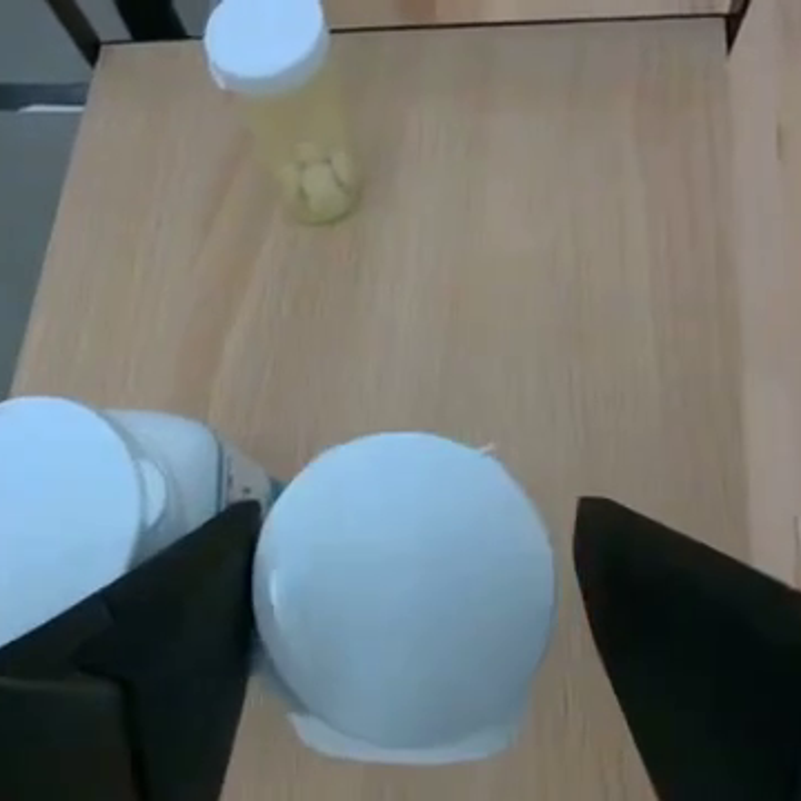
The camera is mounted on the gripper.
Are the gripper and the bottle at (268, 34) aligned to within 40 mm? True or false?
false
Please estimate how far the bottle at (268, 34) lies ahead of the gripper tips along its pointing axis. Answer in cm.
7.3 cm
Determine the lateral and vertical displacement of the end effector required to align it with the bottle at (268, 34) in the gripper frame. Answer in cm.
2.8 cm to the left; 7.8 cm up
